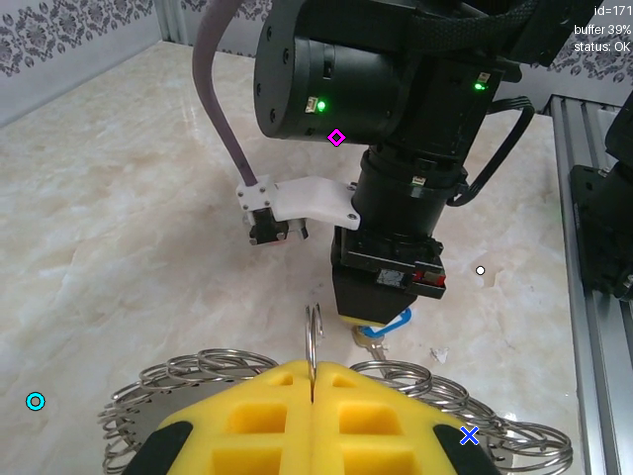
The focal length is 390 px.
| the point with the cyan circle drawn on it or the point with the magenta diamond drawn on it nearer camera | the point with the magenta diamond drawn on it |
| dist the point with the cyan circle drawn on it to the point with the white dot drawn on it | 38 cm |
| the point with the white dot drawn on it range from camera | 37 cm |
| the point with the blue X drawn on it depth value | 6 cm |
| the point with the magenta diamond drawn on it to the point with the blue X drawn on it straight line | 14 cm |
